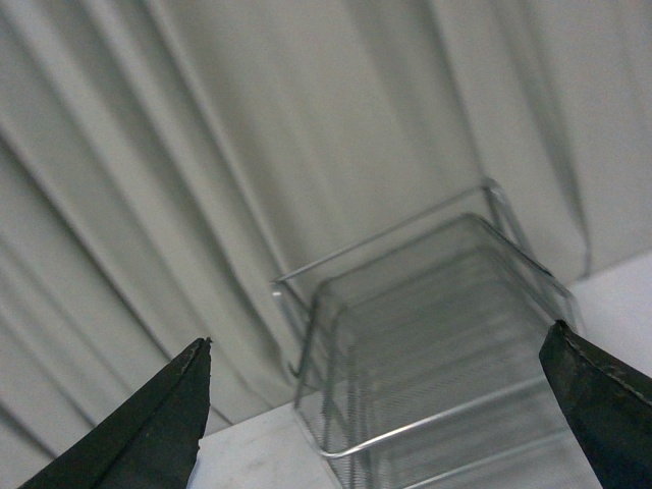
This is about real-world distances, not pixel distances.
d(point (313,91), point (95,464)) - 20.5 inches
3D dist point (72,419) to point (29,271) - 11.9 inches
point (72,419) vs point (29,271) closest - point (29,271)
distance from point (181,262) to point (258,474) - 13.3 inches
